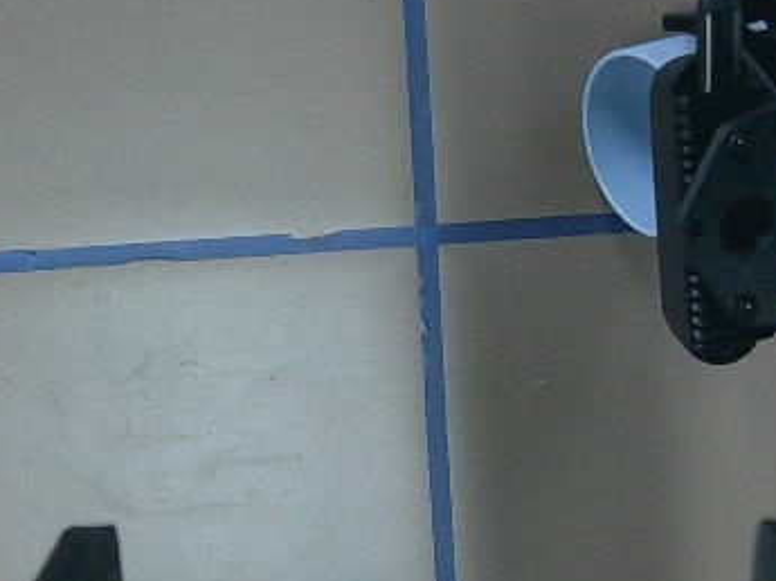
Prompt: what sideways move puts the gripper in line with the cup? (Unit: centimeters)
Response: 9.2cm right

